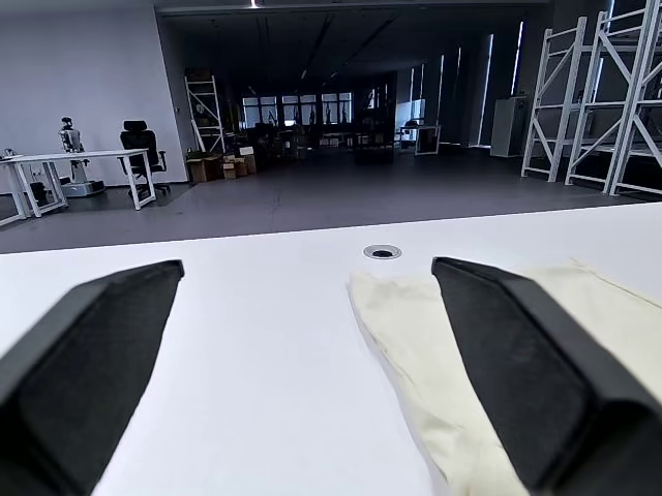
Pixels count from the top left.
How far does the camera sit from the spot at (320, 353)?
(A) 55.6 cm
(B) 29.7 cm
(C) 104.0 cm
(B) 29.7 cm
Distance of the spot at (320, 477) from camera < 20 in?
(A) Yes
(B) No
(A) Yes
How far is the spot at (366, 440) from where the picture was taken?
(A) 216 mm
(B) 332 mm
(A) 216 mm
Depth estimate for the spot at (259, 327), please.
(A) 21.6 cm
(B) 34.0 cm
(B) 34.0 cm
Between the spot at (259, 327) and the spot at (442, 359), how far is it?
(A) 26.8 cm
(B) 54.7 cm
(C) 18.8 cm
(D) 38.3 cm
(C) 18.8 cm
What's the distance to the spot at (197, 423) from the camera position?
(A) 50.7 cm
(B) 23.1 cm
(B) 23.1 cm
